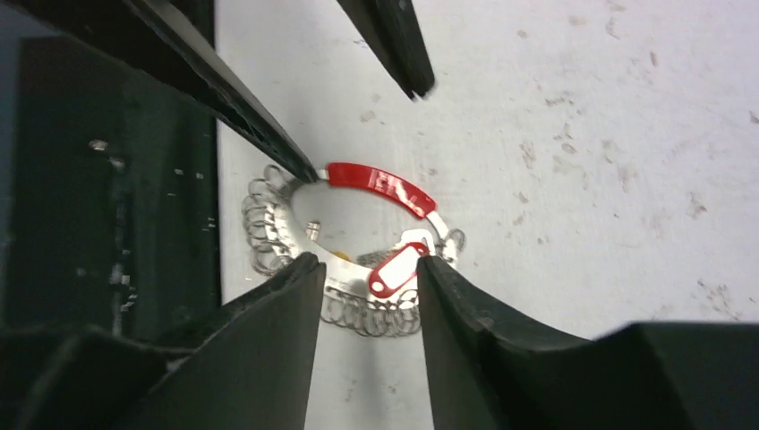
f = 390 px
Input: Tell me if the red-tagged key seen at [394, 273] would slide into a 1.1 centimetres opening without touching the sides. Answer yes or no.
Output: No
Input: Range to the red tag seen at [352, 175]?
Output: ~27.6 centimetres
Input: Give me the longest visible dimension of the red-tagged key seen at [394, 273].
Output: ~5.0 centimetres
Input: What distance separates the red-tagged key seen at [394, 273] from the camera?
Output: ~26.6 centimetres
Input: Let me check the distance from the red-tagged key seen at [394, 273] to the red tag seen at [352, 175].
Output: ~7.5 centimetres
